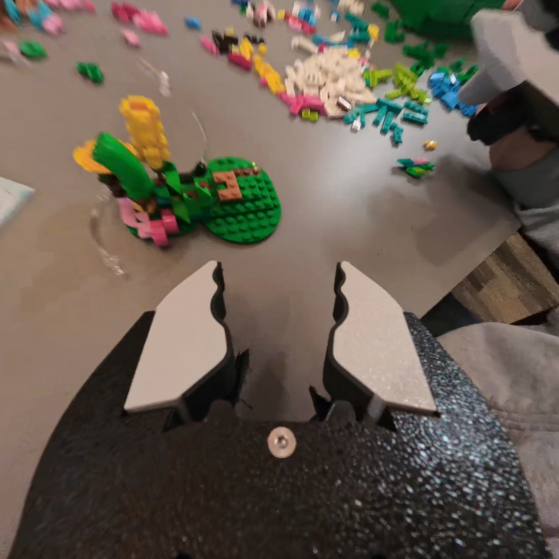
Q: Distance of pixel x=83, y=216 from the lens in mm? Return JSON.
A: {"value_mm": 154}
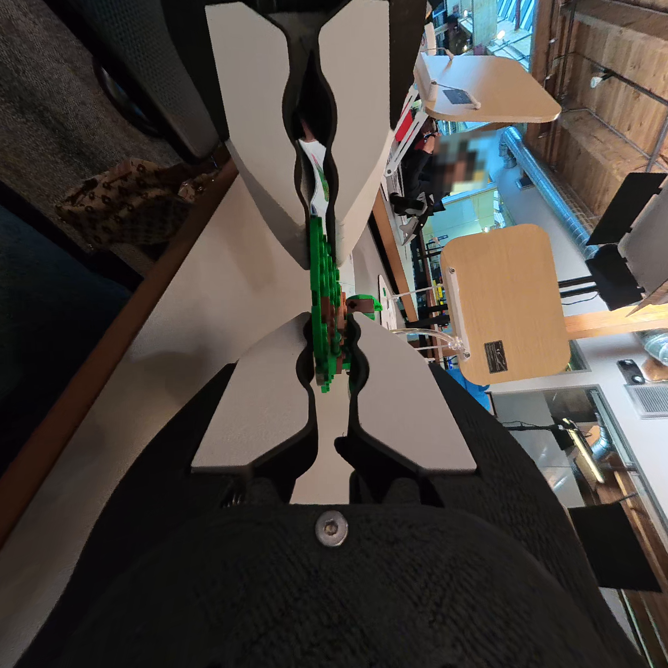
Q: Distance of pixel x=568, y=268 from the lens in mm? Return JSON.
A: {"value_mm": 4151}
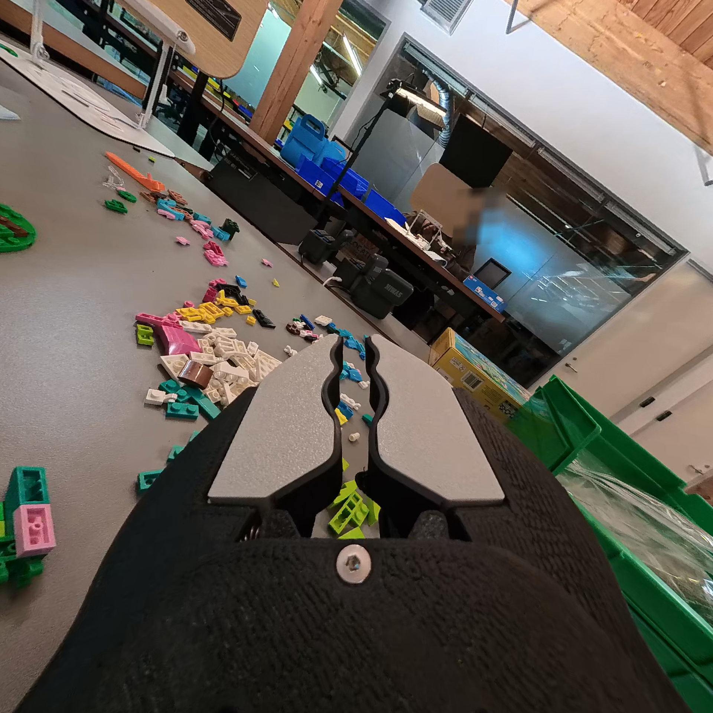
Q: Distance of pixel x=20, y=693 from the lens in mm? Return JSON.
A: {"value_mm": 78}
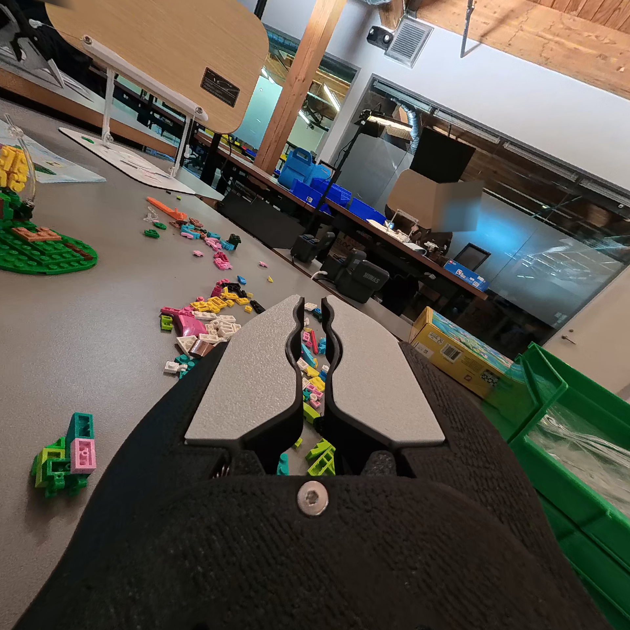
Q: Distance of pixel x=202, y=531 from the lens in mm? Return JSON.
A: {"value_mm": 46}
